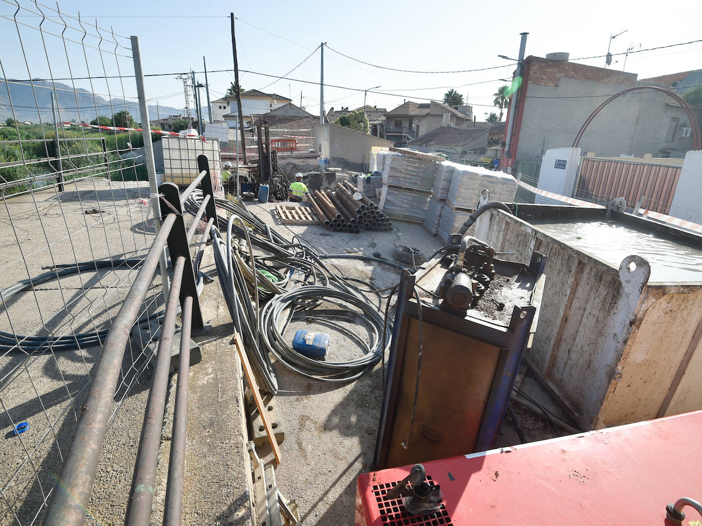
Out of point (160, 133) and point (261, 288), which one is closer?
point (261, 288)

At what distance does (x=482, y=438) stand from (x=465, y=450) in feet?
0.57

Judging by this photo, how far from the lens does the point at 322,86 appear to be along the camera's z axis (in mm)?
24001

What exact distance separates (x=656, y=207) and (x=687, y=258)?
9.96 meters

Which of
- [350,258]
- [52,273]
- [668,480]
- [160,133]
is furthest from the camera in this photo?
[350,258]

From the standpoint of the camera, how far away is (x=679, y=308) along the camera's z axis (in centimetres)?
268

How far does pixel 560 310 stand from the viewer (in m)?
3.62

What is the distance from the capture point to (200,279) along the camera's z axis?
12.4 feet

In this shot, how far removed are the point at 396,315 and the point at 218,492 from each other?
1.43 meters

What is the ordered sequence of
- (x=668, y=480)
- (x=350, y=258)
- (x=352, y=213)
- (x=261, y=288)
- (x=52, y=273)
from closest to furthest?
(x=668, y=480), (x=52, y=273), (x=261, y=288), (x=350, y=258), (x=352, y=213)

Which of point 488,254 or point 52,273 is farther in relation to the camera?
point 52,273

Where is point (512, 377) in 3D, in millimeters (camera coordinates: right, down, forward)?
(974, 689, 2119)

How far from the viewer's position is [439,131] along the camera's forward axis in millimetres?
34474

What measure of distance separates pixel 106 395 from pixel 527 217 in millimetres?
5901

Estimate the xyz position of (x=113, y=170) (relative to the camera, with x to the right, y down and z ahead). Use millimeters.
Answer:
(-2106, -827, 3302)

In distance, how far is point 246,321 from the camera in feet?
10.9

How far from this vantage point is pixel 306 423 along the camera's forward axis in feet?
11.0

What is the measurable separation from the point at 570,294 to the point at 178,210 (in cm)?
352

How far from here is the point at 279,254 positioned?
224 inches

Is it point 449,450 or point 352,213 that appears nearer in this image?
point 449,450

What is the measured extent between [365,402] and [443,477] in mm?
2231

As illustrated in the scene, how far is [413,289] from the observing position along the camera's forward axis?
2251 millimetres

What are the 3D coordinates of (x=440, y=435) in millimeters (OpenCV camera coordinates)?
(613, 1181, 2433)
